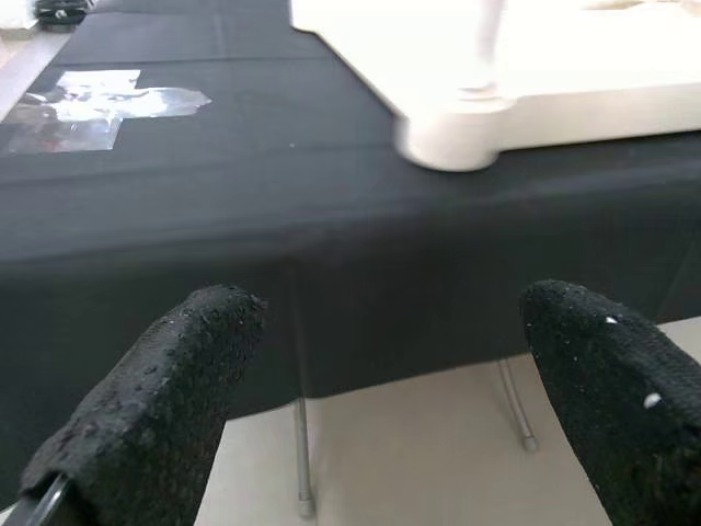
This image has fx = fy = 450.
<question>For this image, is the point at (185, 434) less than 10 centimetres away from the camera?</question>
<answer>yes</answer>
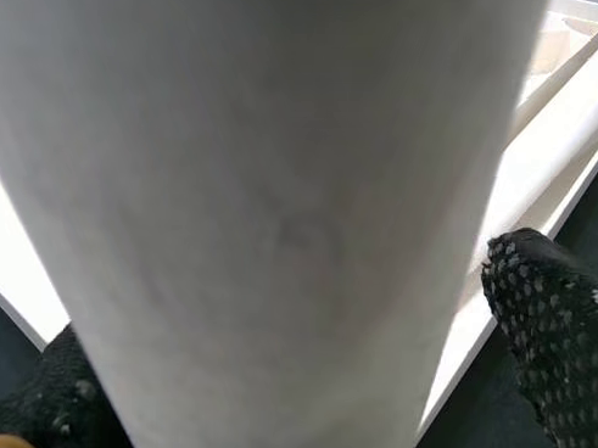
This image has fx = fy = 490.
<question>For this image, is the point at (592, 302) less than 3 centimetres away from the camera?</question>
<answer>no</answer>
